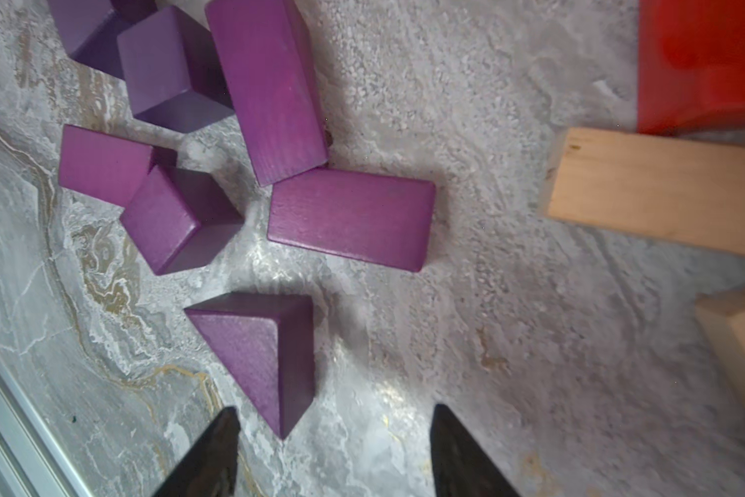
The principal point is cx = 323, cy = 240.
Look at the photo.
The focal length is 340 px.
Query: where's the long purple cuboid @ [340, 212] relative to the fingertips? xyz in metres, axes x right, y down, z forward
Result: 0.004, -0.058, 0.024
